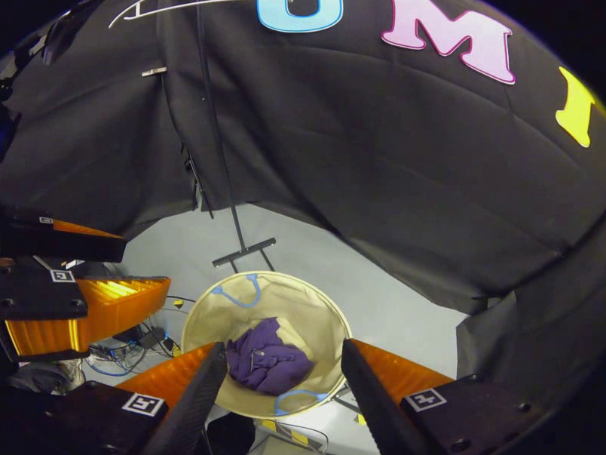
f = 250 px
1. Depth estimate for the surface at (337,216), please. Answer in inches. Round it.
about 39 inches
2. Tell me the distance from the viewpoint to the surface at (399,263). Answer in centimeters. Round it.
about 100 centimeters
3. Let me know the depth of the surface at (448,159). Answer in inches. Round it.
about 22 inches
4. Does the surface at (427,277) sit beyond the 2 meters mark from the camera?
no
